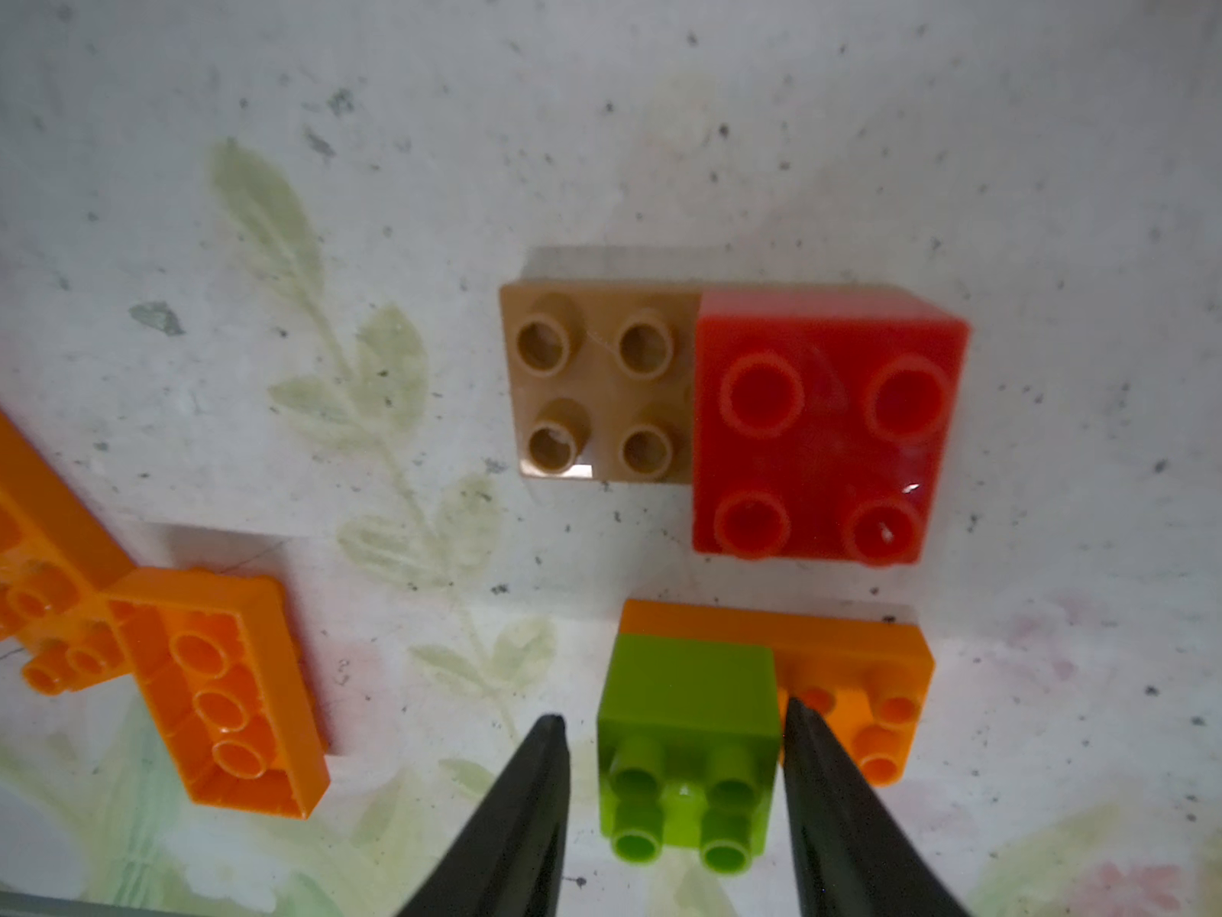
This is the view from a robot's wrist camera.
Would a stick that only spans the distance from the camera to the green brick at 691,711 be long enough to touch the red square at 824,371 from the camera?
yes

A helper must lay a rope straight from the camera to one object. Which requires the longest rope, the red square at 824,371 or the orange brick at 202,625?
the orange brick

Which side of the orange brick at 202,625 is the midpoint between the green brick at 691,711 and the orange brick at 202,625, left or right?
right

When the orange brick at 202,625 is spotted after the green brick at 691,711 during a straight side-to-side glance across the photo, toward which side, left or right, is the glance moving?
left

